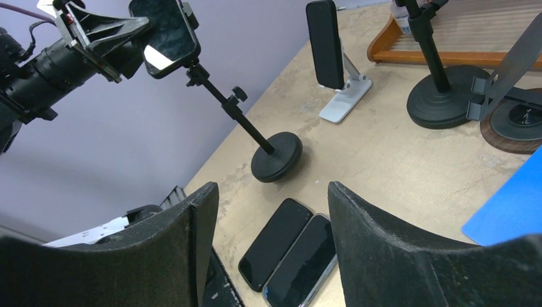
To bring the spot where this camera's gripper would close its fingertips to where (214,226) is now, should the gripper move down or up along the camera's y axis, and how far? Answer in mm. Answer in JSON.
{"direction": "down", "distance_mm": 19}

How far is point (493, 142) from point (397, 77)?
222 mm

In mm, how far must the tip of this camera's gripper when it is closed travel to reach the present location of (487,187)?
289

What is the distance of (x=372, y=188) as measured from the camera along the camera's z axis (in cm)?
40.4

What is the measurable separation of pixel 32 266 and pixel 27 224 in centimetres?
85.6

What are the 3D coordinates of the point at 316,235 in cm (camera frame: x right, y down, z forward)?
(5.9, 11.4, 40.8)

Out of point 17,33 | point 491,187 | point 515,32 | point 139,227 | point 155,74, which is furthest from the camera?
point 17,33

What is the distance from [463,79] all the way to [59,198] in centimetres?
88.1

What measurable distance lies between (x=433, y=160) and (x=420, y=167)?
18 millimetres

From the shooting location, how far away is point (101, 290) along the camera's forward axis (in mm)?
54

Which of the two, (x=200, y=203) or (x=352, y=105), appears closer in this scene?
(x=200, y=203)

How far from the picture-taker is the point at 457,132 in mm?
369

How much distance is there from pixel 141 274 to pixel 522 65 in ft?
1.143

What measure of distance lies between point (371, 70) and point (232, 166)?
0.385 m

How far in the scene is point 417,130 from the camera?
1.353 ft

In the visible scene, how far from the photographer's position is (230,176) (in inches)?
26.52

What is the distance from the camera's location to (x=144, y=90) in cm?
69.9

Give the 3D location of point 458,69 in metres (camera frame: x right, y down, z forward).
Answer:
(0.271, -0.132, 0.408)

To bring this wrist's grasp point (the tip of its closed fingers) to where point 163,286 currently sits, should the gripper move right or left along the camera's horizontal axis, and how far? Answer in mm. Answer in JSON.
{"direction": "left", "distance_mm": 29}

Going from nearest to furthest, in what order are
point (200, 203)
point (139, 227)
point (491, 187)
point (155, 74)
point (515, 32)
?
1. point (139, 227)
2. point (200, 203)
3. point (491, 187)
4. point (155, 74)
5. point (515, 32)

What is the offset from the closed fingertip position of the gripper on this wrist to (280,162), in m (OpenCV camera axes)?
(0.009, -0.008, 0.345)

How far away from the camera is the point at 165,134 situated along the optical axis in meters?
0.758

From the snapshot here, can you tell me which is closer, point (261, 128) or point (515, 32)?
point (515, 32)

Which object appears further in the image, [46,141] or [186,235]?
[46,141]

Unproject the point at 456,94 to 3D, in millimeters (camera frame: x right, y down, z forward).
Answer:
(251, -89, 382)

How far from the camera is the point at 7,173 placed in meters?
0.617

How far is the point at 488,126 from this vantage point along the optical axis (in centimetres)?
34.0
